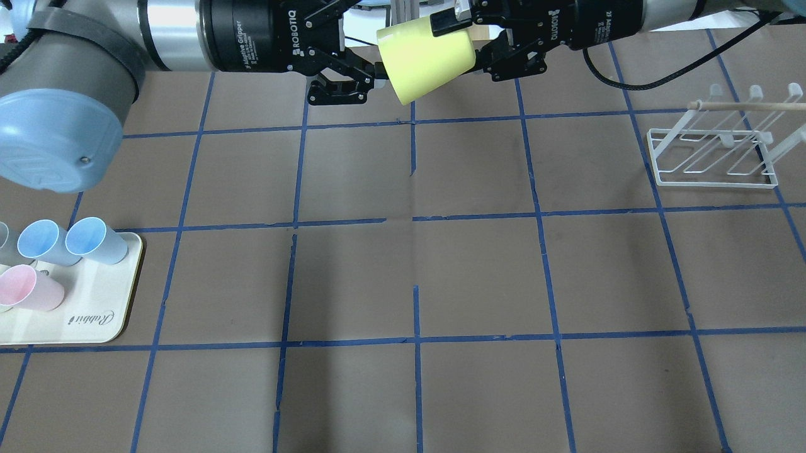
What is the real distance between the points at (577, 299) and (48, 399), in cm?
95.9
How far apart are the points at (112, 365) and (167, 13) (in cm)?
70.0
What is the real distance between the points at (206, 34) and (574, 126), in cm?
79.3
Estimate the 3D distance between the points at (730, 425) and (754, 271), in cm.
28.1
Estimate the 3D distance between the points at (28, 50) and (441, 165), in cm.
71.3
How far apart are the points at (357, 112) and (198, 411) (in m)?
0.673
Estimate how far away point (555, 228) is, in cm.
86.0
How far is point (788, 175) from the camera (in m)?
0.878
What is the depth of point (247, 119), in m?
1.009
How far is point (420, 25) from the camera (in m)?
0.419
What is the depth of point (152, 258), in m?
0.879
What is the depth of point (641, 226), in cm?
85.1
